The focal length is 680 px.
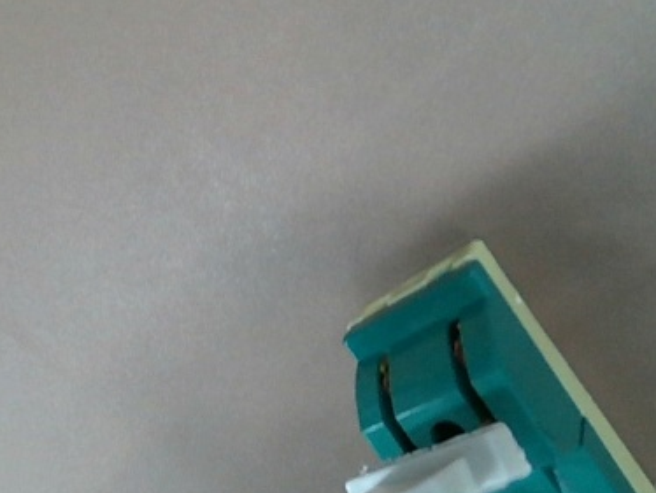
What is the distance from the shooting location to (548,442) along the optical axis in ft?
0.53

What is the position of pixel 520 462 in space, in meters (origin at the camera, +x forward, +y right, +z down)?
(0.149, 0.041, 0.047)

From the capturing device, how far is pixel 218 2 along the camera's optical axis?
7.86 inches

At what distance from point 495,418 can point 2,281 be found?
0.642 feet

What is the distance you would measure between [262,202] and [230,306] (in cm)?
3.9

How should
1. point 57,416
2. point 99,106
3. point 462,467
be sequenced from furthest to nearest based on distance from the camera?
point 57,416
point 99,106
point 462,467

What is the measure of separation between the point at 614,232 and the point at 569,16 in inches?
2.21

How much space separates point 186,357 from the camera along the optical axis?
0.24 metres

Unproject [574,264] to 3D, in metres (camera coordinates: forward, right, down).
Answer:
(0.192, 0.066, 0.005)

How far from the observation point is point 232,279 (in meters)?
0.23

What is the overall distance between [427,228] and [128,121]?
0.10 m

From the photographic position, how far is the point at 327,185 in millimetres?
206

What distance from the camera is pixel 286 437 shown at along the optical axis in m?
0.24

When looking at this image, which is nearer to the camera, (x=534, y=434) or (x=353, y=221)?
(x=534, y=434)

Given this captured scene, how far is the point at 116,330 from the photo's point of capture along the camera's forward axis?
9.72 inches

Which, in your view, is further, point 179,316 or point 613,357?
point 179,316

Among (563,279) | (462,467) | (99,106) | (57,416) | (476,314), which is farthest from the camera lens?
(57,416)

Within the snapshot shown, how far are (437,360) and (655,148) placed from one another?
7.5cm

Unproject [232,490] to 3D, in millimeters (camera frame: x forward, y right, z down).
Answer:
(253, -37, 93)

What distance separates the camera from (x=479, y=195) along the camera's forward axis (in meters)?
0.19

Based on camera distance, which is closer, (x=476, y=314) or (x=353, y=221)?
(x=476, y=314)

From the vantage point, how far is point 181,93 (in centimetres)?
21.1

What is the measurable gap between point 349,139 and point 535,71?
0.05 m
